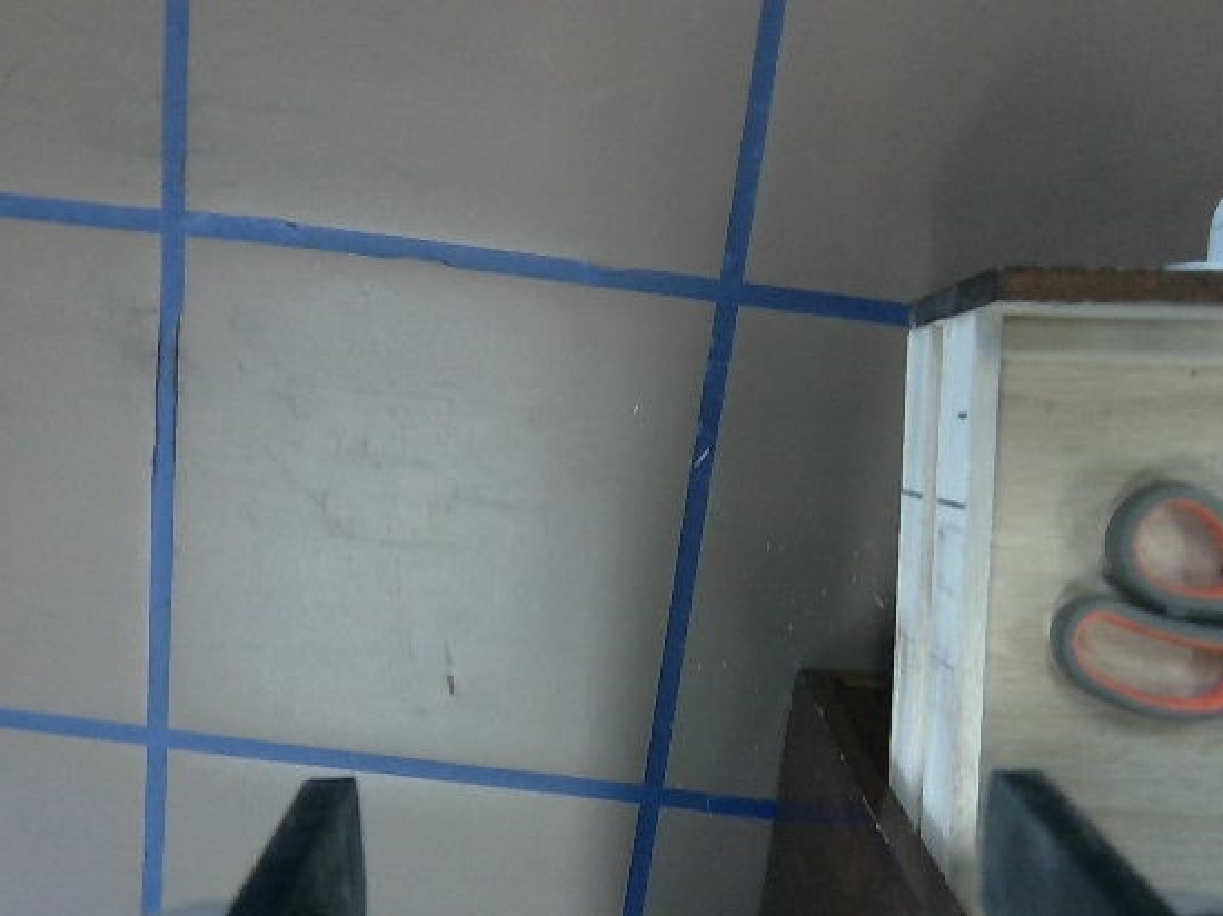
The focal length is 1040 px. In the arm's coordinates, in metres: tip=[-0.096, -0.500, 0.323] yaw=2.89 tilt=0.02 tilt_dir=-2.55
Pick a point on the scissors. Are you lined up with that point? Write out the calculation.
Scissors: at (1199, 643)
Spot straight below the gripper: (628, 486)
Gap right in the picture ≈ 0.194 m
Gap up in the picture ≈ -0.040 m
Picture right, in the arm's axes = (cos(yaw), sin(yaw)) = (cos(2.89), sin(2.89)) = (-0.969, 0.249)
Picture up, in the arm's axes = (-sin(yaw), cos(yaw)) = (-0.249, -0.969)
Move = gap right × picture right + gap up × picture up = 0.194 × (-0.969, 0.249) + (-0.040) × (-0.249, -0.969) = (-0.178, 0.087) m
Goal = tip + move = (-0.096, -0.500) + (-0.178, 0.087) = (-0.274, -0.413) m
Length of the move = √((-0.178)² + 0.087²) = 0.198 m
Lined up (within 0.02 m)? 0.198 ≥ 0.02, so no
